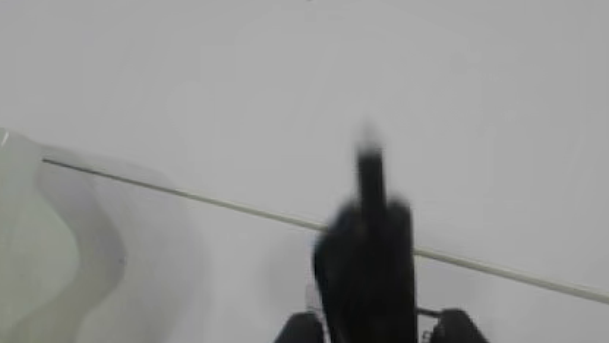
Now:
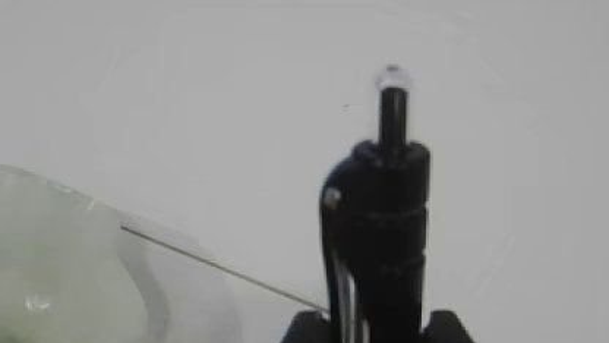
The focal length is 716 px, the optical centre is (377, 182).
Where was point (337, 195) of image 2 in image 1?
moved
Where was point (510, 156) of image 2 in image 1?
[500, 23]
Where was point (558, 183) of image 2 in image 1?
[559, 45]
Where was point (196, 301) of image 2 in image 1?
[154, 232]
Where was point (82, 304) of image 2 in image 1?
[14, 250]
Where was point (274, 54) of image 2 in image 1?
out of view
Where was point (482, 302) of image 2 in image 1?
[482, 188]
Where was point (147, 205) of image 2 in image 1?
[90, 137]
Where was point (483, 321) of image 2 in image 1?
[485, 209]
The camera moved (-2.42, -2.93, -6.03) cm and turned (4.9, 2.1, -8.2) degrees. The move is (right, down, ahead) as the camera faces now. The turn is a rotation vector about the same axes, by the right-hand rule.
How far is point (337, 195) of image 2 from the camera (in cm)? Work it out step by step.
Match in image 1: it moved, so can't triangulate
Depth ≈ 10.2 cm
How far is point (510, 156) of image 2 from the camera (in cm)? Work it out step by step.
Match in image 1: (500, 23)
Lens distortion: small
With the camera's turn undone = (500, 23) rotated by (-4.9, -2.1, 8.2) degrees = (488, 104)
Disparity in y = 104 − 156 = -52 px
Pixels from centre = 104 − 182 = -78 px
Depth = (focal length × move down − pixels from centre × move ahead) / disparity = (716 × (-2.93) − (-78) × (-6.03)) / (-52) = (-2097.88 − 470.34) / (-52) = -2568.22 / (-52) = 49.4 cm
